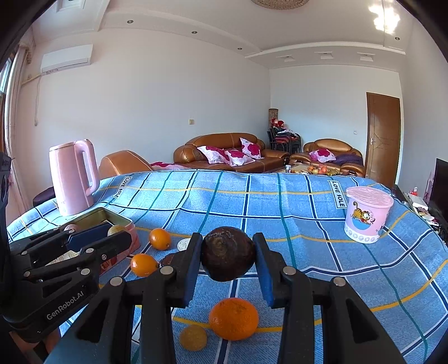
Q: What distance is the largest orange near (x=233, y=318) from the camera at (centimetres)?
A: Approximately 12.1 cm.
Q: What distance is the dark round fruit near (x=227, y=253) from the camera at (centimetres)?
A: Approximately 9.9 cm.
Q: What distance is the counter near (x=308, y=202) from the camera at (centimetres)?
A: Approximately 36.8 cm.
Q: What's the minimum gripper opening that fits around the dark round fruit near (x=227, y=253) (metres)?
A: My estimate is 0.035 m.
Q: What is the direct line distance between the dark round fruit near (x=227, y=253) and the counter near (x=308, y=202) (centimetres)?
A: 33.0 cm
